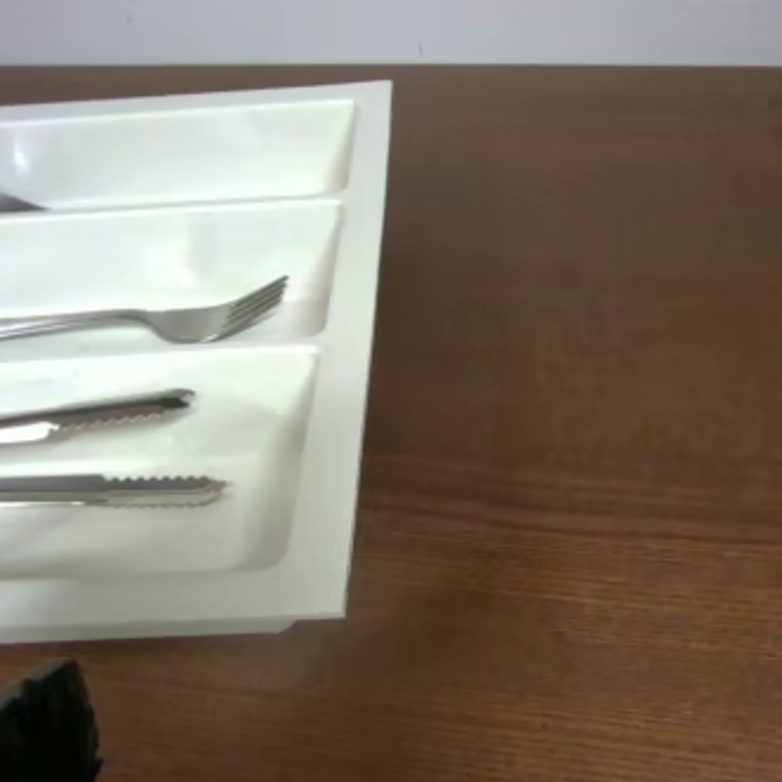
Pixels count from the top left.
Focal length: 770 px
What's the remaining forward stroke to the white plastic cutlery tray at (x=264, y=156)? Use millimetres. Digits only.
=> 385
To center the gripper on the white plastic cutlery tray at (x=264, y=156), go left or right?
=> left
